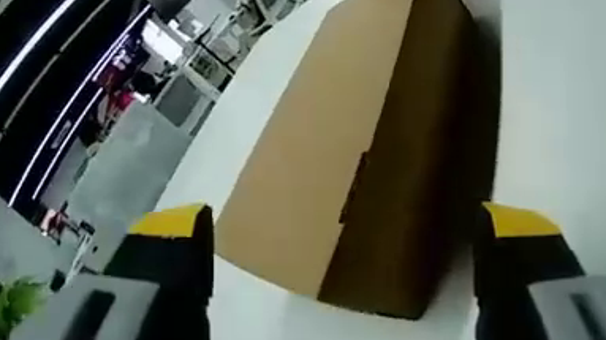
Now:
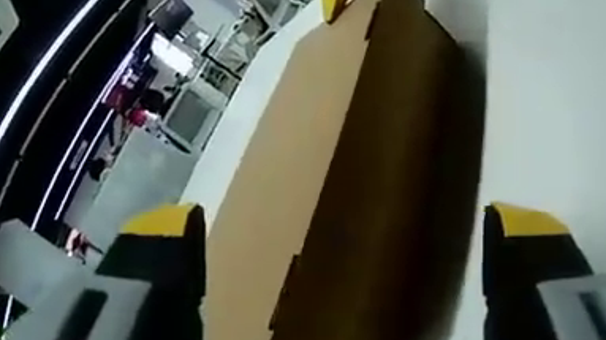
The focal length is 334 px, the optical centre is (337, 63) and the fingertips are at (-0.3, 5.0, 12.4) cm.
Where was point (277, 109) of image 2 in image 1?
[311, 68]
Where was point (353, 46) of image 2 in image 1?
[394, 8]
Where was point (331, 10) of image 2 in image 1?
out of view
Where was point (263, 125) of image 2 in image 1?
[295, 84]
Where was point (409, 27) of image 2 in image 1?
out of view
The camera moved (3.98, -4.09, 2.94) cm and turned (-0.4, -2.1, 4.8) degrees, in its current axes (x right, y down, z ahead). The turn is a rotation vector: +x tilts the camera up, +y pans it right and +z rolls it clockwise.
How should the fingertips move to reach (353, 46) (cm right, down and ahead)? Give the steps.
Match in image 1: (394, 8)
Lens distortion: small
Corrected for the turn = (394, 8) rotated by (0.4, 2.1, -4.8) degrees = (402, 0)
Shift in x = 402 - 353 = 49 px
Pixels from centre = 402 - 337 = 65 px
Depth = (focal length × move right - pixels from centre × move ahead) / shift = (334 × 3.98 - 65 × 2.94) / 49 = (1329.32 - 191.1) / 49 = 1138.22 / 49 = 23.2 cm
Right of the camera = (x - centre x) × depth / focal length = (353 - 337) × 23.2 / 334 = 1.1 cm
Down from the camera = (y - centre y) × depth / focal length = (46 - 63) × 23.2 / 334 = -1.2 cm
Offset = (right, down, depth) - fingertips = (1.1, -1.2, 23.2) - (-0.3, 5.0, 12.4) = (1.4, -6.2, 10.8) cm
Between the fingers? no
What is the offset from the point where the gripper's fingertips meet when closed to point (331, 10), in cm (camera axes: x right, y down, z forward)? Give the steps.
Match in image 1: out of view, so can't triangulate
Depth by eye ≈ 29.5 cm
Right of the camera = (x - centre x) × depth / focal length = (331 - 337) × 29.5 / 334 = -0.5 cm
Down from the camera = (y - centre y) × depth / focal length = (10 - 63) × 29.5 / 334 = -4.7 cm
Offset = (right, down, depth) - fingertips = (-0.5, -4.7, 29.5) - (-0.3, 5.0, 12.4) = (-0.2, -9.7, 17.1) cm
Between the fingers? no
